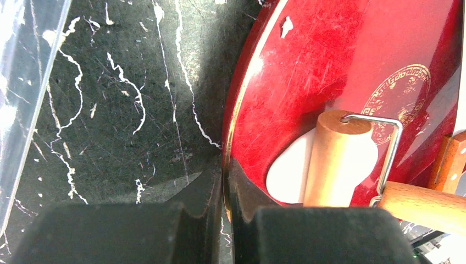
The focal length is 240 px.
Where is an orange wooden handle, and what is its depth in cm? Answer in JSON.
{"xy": [427, 207], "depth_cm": 14.0}
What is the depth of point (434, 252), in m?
0.52
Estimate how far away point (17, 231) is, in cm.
12.4
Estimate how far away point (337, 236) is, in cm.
3.1
